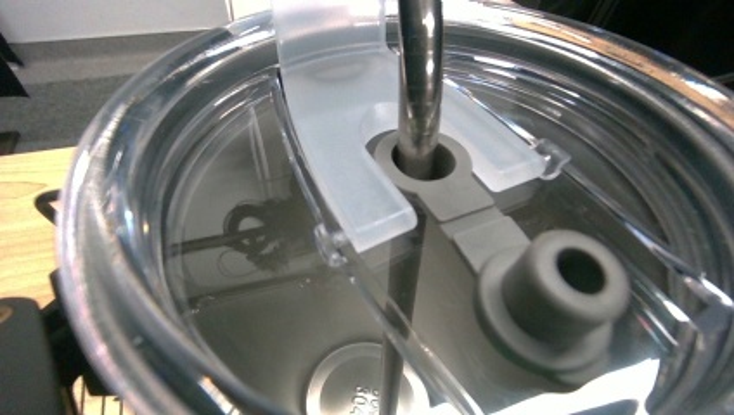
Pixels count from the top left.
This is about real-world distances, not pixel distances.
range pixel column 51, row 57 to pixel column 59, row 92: 0.7 feet
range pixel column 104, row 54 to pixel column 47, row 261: 4.8 feet
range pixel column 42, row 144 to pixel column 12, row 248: 3.7 feet
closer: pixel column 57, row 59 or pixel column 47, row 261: pixel column 47, row 261
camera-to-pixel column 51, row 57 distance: 4.3 feet
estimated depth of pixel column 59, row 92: 4.0 feet
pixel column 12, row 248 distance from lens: 0.8 feet
